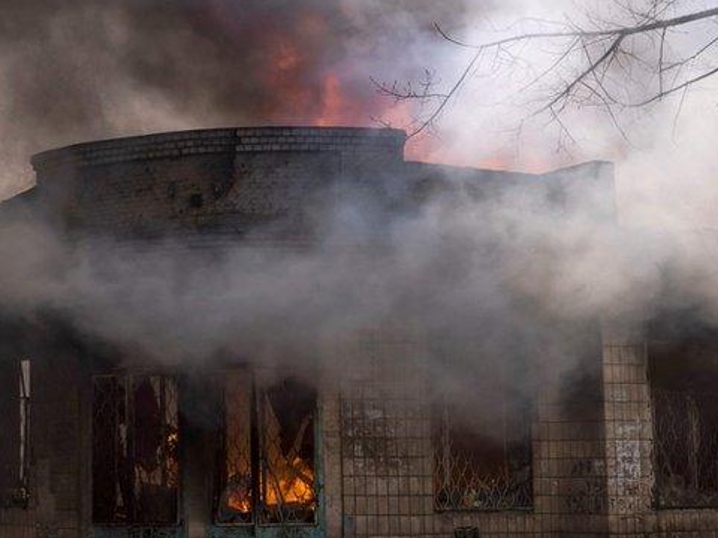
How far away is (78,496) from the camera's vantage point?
46.3ft

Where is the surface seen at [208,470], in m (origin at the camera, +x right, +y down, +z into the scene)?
(-1.72, 2.30, 13.56)

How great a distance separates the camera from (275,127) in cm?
1391

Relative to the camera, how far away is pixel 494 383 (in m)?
14.3

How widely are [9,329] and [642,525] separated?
26.6 feet

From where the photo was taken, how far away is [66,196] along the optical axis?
14.6m

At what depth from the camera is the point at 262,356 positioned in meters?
13.7

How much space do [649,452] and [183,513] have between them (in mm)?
5485

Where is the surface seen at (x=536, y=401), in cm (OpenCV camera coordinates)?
(207, 155, 1421)

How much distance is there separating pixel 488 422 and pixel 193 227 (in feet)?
13.6

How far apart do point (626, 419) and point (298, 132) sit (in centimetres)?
505

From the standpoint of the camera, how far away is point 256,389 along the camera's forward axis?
13639 mm

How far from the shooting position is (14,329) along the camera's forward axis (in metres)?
15.1

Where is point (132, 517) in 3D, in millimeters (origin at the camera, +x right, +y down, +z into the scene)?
(-2645, 2908, 13794)

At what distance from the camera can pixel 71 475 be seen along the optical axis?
14.2m

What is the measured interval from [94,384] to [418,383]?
3.90 metres

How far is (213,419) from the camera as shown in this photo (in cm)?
1361

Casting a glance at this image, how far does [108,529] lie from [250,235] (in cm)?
391
